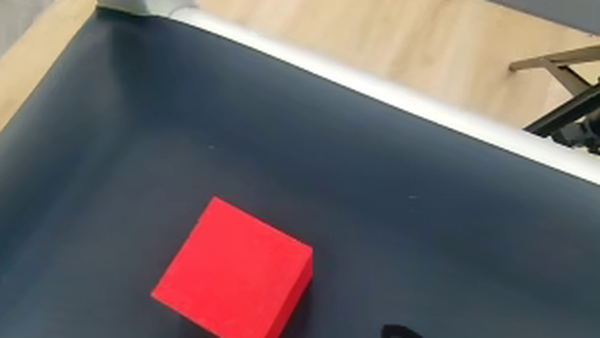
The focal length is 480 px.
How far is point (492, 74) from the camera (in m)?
1.029
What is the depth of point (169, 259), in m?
0.151
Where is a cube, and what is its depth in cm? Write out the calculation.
Pixel: (233, 278)
Endpoints: (206, 330), (269, 225)
Span in the image = sqrt((269 - 206)^2 + (330 - 225)^2) = 122 px
True span ≈ 3.1 cm
Depth = focal length * true span / span in the image = 480 * 3.1 / 122 = 12.2 cm
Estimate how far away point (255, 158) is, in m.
0.164
